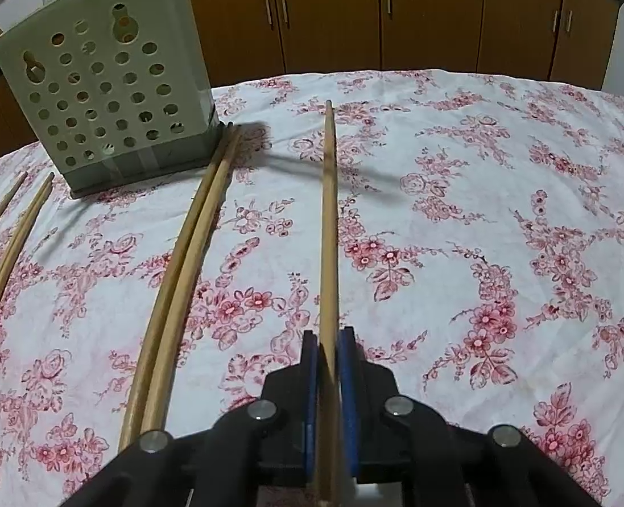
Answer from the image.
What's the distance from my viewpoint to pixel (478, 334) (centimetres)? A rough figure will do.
13
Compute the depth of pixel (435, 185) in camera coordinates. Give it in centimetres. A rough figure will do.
19
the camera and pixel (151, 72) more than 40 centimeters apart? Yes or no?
No.
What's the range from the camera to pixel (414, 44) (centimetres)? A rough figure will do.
115
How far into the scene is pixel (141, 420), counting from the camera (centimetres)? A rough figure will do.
12
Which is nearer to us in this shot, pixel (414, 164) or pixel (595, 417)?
pixel (595, 417)
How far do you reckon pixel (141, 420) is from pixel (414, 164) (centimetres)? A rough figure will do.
20
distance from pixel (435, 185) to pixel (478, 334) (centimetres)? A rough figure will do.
10
